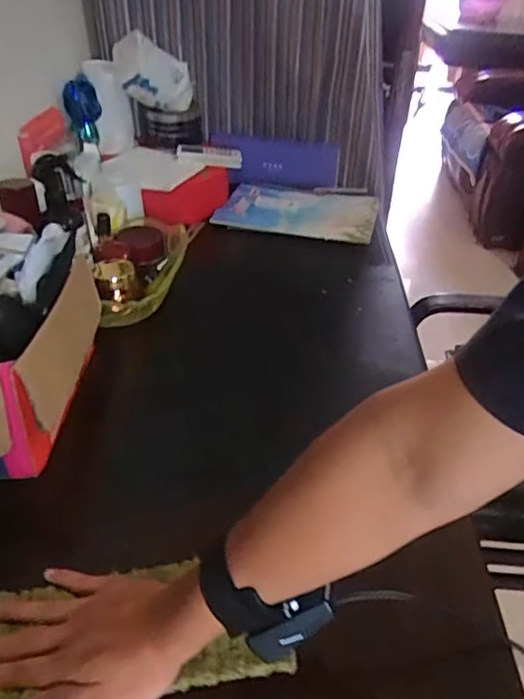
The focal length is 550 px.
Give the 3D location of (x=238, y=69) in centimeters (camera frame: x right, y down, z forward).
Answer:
(-4.8, -58.8, 119.7)

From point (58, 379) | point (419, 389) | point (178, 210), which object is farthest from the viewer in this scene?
point (178, 210)

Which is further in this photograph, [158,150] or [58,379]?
[158,150]

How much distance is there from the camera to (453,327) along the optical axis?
1.184 metres

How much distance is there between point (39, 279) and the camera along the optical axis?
0.579 m

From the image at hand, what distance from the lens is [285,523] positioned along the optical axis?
333mm

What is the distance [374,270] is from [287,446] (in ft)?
1.085

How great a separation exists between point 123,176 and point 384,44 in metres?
0.660

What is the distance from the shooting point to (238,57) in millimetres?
1191

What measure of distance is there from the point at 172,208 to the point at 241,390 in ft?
1.249

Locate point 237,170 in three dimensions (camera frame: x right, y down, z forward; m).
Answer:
(-0.046, -0.348, 1.102)

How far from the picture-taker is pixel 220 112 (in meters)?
1.211

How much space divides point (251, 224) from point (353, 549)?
2.598 ft

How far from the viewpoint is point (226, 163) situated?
42.74 inches

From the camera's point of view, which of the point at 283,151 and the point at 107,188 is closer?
the point at 107,188

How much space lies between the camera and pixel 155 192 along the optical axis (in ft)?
3.166

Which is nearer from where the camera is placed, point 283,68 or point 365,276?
point 365,276

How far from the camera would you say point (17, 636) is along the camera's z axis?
420mm

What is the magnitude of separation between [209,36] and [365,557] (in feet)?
3.825

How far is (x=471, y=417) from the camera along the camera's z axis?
274 mm

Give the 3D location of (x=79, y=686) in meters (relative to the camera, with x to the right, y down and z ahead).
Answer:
(-0.125, 0.233, 0.386)

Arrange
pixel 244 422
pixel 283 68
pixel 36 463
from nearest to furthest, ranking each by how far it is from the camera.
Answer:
pixel 36 463 < pixel 244 422 < pixel 283 68

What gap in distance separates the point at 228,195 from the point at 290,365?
1.398 ft
